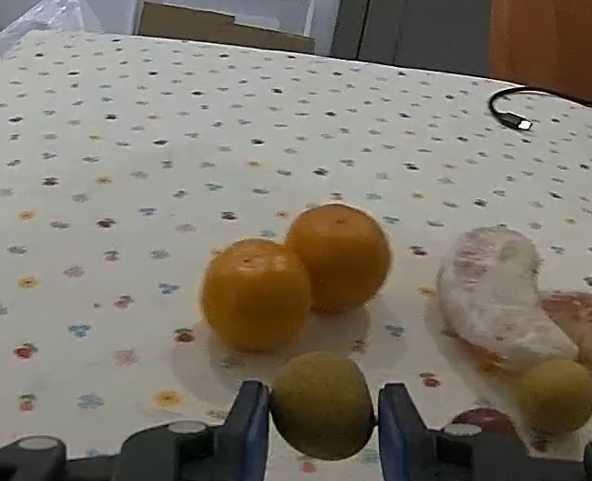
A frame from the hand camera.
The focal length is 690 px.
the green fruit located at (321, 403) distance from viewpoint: 13.7 cm
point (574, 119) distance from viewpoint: 52.6 cm
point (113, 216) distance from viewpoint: 30.0 cm
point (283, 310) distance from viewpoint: 22.7 cm
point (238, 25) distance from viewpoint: 164.4 cm
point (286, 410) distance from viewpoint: 13.9 cm
